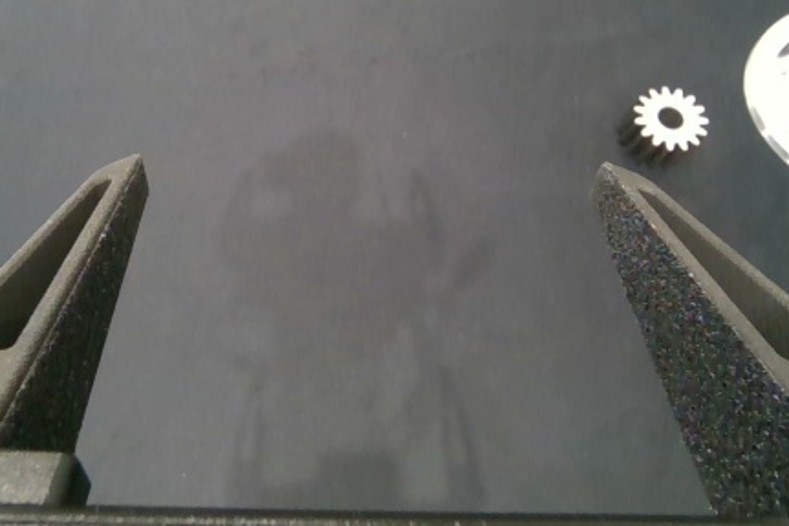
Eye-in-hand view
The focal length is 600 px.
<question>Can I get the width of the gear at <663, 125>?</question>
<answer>0.039 m.</answer>
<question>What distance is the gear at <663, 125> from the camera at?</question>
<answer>0.359 m.</answer>
